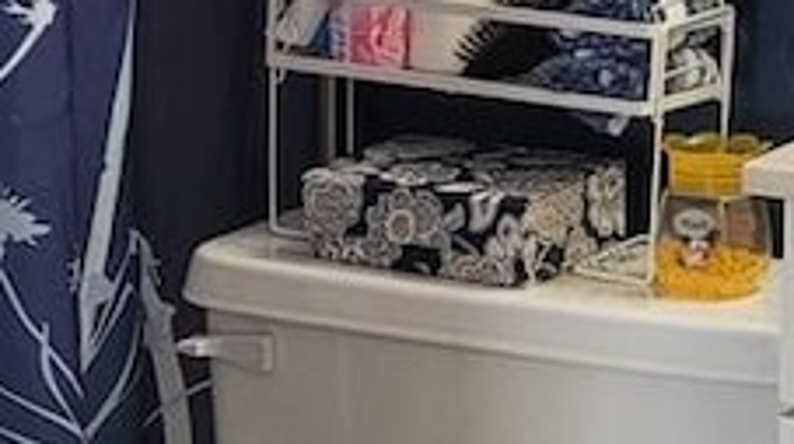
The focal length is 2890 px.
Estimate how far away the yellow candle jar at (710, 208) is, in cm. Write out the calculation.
Endpoints: (710, 134), (710, 303)
Physical span ≈ 12.7 cm
Span in pixels = 303 - 134 = 169 px
Depth = focal length × physical span / span in pixels = 2890 × 12.7 / 169 = 217.2 cm
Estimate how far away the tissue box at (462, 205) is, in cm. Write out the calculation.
Endpoints: (298, 197), (627, 230)
Physical span ≈ 25.4 cm
Span in pixels = √((627 - 298)² + (230 - 197)²) = 331 px
Depth = focal length × physical span / span in pixels = 2890 × 25.4 / 331 = 221.8 cm
